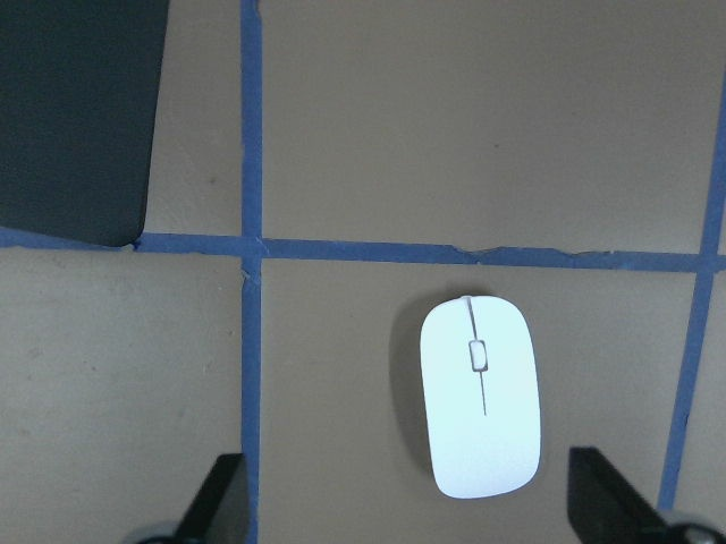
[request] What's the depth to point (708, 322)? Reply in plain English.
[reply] From the lens, point (708, 322) is about 11.2 inches away.
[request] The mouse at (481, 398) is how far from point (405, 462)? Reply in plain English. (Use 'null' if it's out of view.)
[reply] In the real scene, point (405, 462) and the mouse at (481, 398) are separated by 2.5 inches, point to point.
